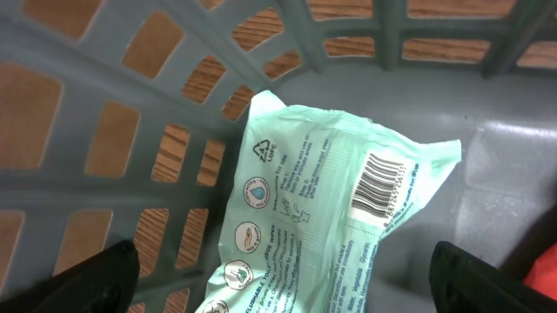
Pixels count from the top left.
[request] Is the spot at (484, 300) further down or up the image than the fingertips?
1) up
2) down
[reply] 2
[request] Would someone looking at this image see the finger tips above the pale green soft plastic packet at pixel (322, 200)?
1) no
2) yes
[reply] 1
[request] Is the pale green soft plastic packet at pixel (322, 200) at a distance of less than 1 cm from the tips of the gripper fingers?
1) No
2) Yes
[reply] 1
